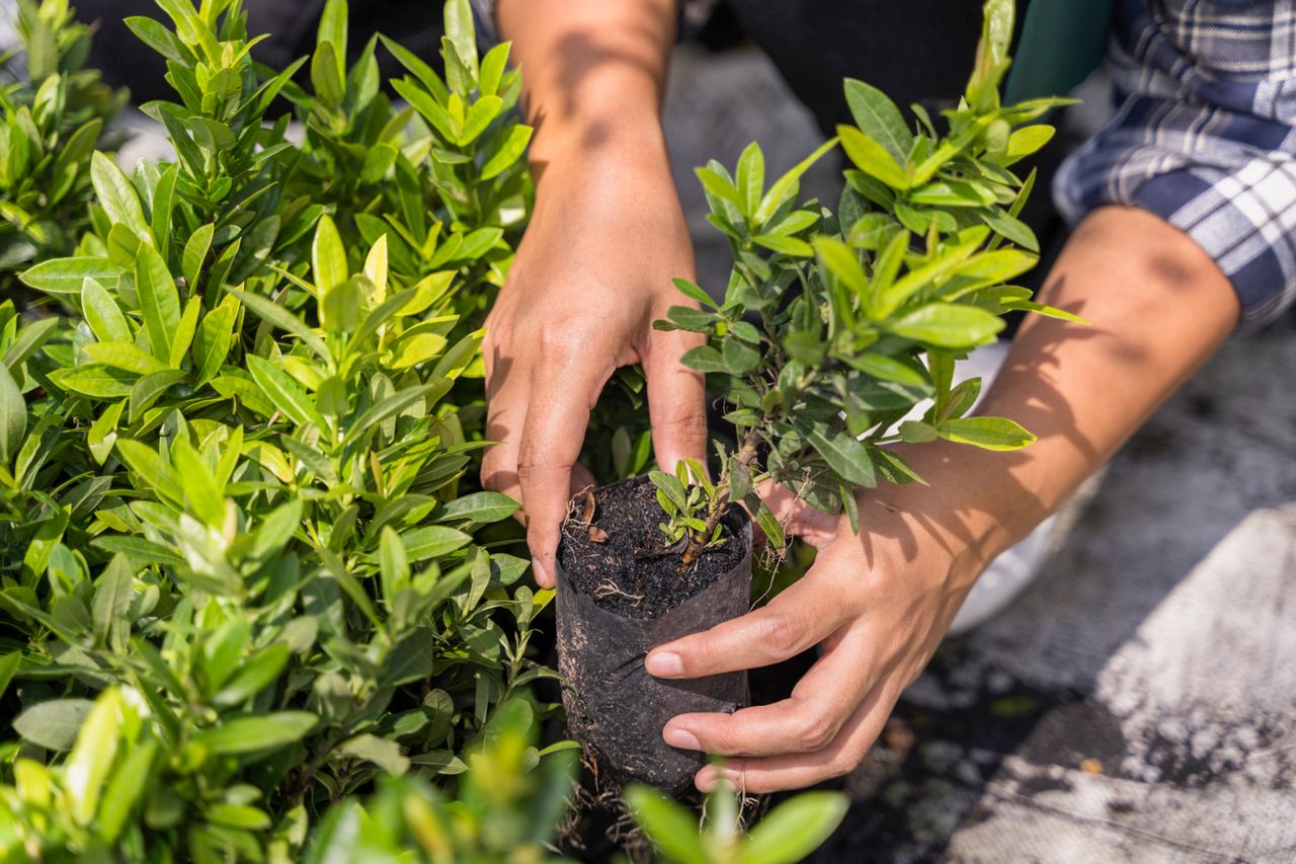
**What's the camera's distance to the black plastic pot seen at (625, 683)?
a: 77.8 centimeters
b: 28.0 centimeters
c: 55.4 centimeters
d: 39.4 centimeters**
c

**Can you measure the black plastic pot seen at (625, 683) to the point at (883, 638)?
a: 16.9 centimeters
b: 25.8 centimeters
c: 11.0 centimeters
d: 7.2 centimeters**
c

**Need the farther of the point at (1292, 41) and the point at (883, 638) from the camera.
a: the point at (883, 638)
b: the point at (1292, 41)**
b

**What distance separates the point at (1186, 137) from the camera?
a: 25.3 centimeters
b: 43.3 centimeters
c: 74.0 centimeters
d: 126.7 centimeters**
c

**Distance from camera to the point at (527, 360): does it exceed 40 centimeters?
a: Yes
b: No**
a

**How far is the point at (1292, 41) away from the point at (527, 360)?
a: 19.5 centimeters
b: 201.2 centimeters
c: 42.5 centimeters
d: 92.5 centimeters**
c

